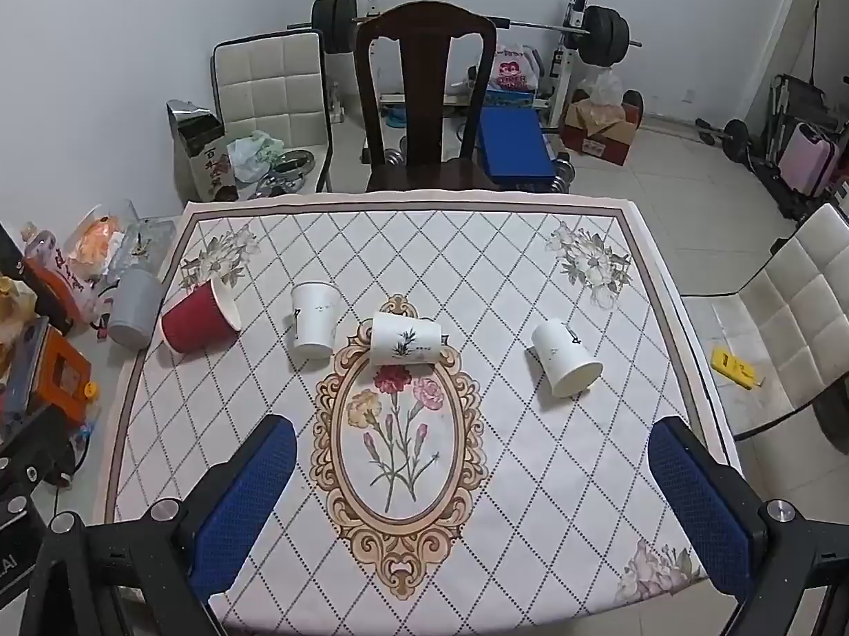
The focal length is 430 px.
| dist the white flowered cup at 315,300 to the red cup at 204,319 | 16.7 centimetres. |
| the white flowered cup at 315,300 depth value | 54.9 centimetres. |
